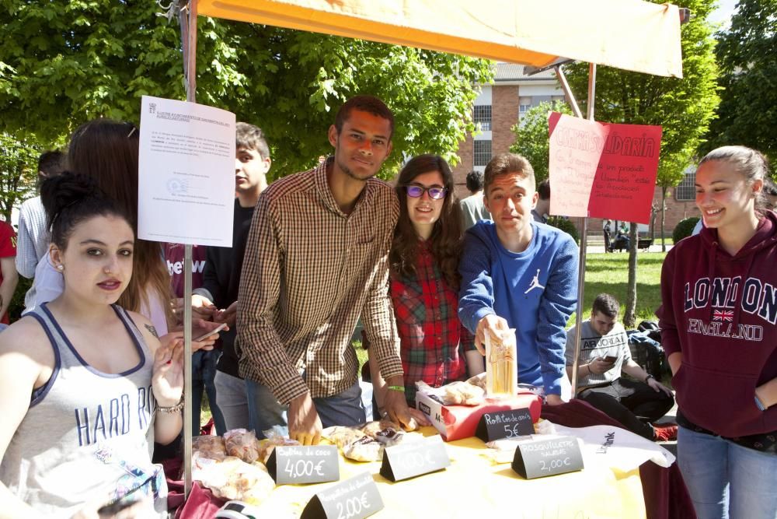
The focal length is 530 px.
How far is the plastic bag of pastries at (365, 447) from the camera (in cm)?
164.0
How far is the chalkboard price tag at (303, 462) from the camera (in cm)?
148.0
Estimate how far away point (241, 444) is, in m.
1.561
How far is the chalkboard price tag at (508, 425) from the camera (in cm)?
180.9
